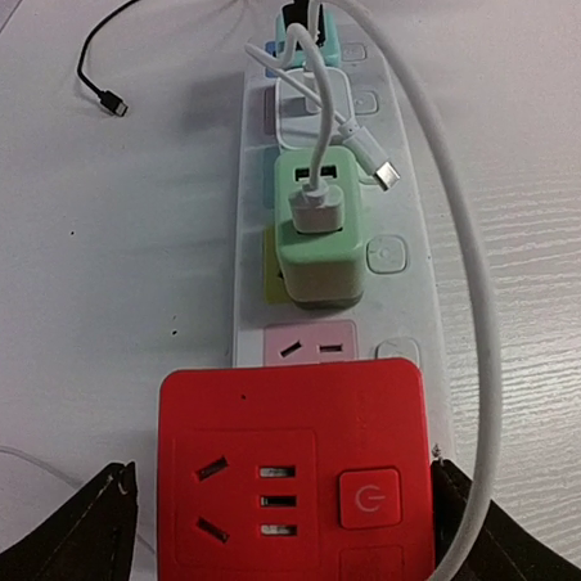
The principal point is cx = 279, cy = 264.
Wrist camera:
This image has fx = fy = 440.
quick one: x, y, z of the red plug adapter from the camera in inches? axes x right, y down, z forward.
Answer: 0.1, 1.6, 3.3
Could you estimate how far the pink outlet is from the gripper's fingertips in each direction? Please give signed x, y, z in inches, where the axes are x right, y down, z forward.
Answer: 0.7, -1.0, 2.5
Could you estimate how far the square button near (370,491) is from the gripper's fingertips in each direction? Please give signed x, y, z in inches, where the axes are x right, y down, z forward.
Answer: 0.7, -0.3, -0.6
